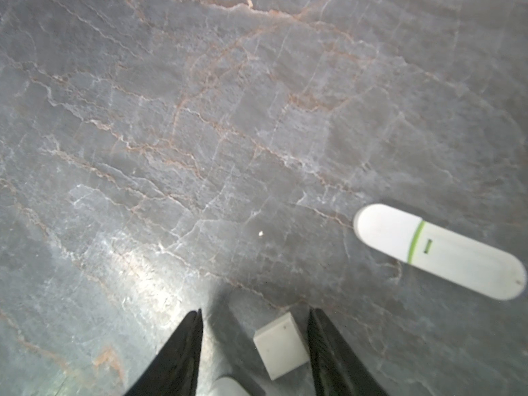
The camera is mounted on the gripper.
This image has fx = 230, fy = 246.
Input: If a sideways scanning beam hits the small white cap at (281, 344) after the green-banded USB drive at (440, 251), is it travelling toward the right or left?
Output: Left.
Input: Gust hitting the green-banded USB drive at (440, 251) on its centre-facing side: would it move left or right in the photo?
Output: Right.
